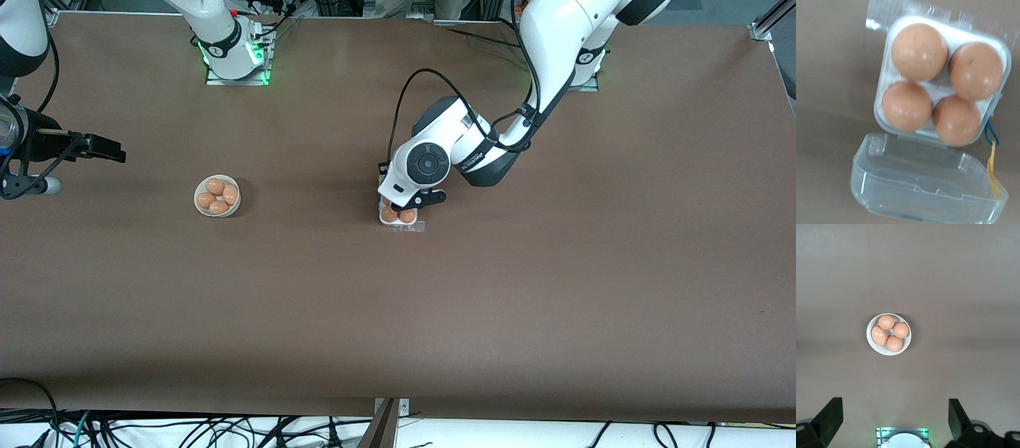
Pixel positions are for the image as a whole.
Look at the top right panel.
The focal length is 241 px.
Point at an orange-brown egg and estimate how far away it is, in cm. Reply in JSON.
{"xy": [919, 52], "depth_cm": 18.1}
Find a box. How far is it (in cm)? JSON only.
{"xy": [1004, 59], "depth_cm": 21.6}
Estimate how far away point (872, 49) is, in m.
0.22
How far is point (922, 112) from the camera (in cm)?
20.5
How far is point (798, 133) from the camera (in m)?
0.26
